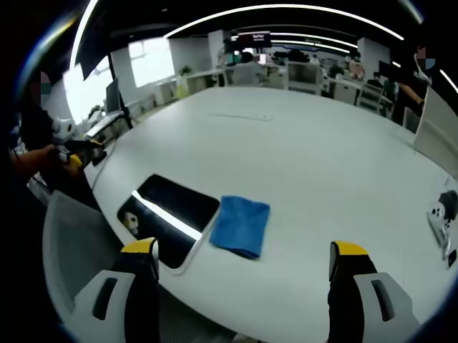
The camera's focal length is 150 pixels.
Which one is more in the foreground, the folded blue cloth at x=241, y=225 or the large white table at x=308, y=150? the folded blue cloth
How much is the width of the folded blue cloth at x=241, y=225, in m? about 0.08 m
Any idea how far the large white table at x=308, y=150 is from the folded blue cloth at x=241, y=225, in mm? about 281 mm
